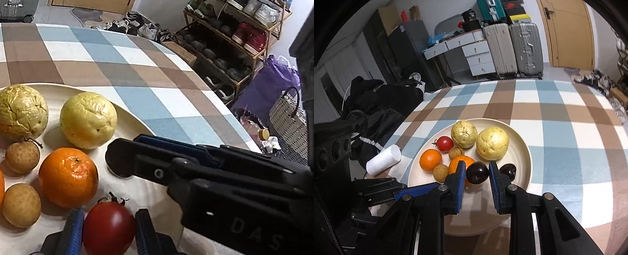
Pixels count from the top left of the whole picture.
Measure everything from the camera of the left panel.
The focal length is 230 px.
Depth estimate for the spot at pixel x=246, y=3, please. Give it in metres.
1.43m.
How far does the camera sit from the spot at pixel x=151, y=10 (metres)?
2.51m.
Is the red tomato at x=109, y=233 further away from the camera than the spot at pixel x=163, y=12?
No.
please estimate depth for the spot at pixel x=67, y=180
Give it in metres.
0.15m.
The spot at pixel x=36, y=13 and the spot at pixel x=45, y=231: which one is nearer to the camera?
The spot at pixel x=45, y=231.
